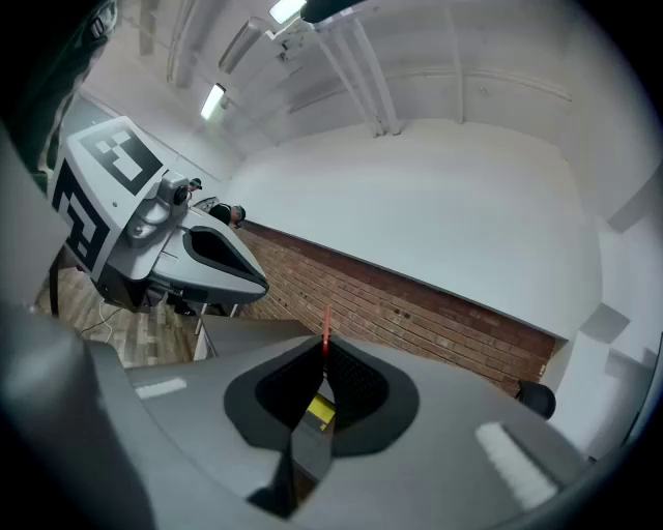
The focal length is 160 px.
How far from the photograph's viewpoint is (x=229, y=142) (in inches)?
114.38

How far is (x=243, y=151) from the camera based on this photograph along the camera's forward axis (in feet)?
10.444

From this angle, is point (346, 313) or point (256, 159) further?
point (256, 159)

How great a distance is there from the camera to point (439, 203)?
2.795 feet

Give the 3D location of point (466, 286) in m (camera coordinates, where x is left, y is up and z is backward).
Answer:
(-0.710, -0.144, -0.663)

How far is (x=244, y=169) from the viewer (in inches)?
122.22

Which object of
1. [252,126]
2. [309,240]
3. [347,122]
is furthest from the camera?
[252,126]

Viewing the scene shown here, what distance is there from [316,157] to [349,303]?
5.530ft

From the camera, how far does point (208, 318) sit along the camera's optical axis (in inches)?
24.72

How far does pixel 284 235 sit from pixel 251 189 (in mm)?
1429

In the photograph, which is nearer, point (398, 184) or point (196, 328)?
point (398, 184)

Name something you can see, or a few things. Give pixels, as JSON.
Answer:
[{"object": "strip", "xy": [325, 326]}]

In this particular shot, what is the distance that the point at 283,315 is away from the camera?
1.365 meters

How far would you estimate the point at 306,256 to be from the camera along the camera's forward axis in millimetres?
1450

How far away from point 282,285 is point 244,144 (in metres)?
3.567

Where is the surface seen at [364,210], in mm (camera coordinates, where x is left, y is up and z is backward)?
(-247, 361, -1128)

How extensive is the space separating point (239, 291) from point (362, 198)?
1.208 meters

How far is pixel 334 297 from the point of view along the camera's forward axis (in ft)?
3.863
